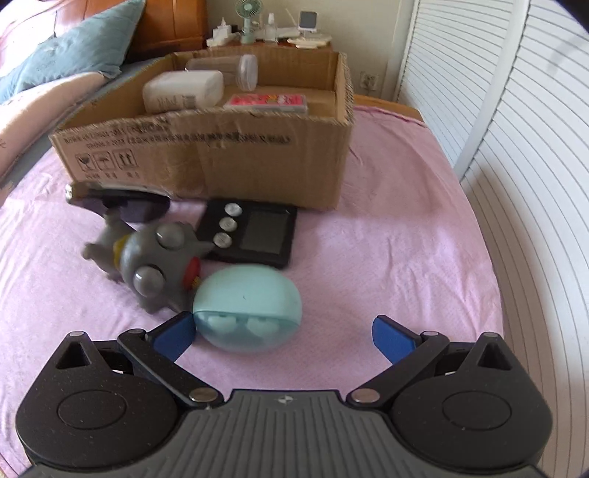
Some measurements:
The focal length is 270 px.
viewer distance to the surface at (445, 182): 24 cm
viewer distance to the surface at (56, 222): 20 cm
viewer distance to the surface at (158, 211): 19 cm
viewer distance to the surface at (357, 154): 26 cm
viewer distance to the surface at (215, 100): 28 cm
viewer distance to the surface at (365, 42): 91 cm
